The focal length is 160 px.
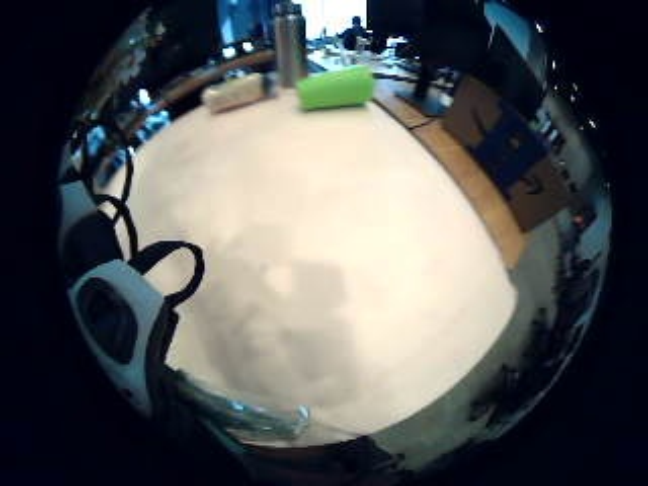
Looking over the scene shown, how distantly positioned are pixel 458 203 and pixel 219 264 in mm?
353

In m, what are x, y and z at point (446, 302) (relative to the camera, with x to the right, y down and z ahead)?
(0.150, 0.103, 0.151)

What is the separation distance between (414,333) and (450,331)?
5.9 centimetres

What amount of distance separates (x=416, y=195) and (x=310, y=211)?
0.161 meters

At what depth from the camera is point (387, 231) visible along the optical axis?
0.625 feet

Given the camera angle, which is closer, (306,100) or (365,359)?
(365,359)

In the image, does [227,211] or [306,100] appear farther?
[306,100]

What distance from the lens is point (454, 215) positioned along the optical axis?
0.658 ft

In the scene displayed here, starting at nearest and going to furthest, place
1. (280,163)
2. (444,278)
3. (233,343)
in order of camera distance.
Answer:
(233,343)
(444,278)
(280,163)

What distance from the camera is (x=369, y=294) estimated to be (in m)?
0.153

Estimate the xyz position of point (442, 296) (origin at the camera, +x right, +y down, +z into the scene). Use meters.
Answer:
(0.144, 0.094, 0.155)

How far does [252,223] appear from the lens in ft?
0.583

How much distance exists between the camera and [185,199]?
0.181m

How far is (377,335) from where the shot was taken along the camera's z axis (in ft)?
0.439

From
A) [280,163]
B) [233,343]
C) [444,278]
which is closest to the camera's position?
[233,343]

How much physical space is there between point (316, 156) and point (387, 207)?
0.136 m

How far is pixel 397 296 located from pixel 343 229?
10.0 cm

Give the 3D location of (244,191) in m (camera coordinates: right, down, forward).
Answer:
(-0.115, -0.042, 0.198)

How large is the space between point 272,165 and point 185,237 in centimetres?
16.2

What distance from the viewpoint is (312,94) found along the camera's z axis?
0.852ft

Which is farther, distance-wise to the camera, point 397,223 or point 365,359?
point 397,223

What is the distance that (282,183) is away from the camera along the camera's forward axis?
210mm

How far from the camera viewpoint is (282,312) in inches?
5.41
